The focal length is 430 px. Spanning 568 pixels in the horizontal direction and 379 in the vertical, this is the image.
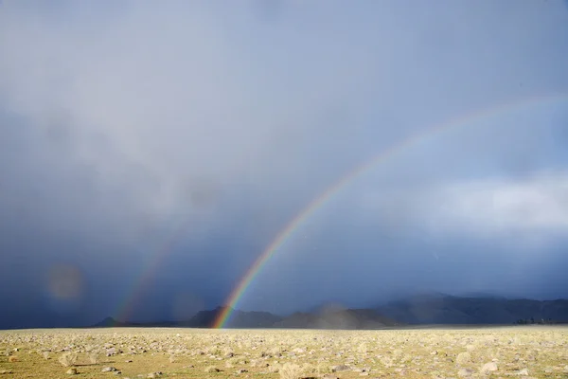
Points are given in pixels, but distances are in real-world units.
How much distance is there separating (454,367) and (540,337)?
30.3 meters

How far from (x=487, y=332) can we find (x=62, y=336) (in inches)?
2426

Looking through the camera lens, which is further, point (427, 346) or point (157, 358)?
point (427, 346)

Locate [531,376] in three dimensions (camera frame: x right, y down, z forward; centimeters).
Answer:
(1075, 812, 1862)

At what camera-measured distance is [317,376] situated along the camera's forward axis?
1959cm

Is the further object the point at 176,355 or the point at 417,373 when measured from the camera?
the point at 176,355

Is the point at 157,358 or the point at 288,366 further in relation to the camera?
the point at 157,358

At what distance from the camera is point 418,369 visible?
2130 cm

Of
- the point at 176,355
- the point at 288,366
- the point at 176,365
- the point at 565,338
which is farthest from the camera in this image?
the point at 565,338

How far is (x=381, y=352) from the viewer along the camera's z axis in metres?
30.1

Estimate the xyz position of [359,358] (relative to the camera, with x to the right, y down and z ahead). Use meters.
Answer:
(4.65, 10.43, 26.48)

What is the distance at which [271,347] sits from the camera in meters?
35.5

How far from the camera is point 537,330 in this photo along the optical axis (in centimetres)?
7444

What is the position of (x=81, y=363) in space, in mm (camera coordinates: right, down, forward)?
(-11894, 10222, 25250)

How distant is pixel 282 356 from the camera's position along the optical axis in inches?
1086

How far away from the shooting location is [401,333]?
2697 inches

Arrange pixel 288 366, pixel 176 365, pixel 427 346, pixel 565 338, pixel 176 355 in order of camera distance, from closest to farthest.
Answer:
1. pixel 288 366
2. pixel 176 365
3. pixel 176 355
4. pixel 427 346
5. pixel 565 338

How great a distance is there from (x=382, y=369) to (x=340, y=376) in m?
3.42

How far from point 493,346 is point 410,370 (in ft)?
53.8

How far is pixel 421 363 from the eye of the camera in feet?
78.0

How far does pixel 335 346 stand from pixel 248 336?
21.7 m

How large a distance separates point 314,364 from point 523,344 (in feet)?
72.9

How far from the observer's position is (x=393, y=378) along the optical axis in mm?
18984
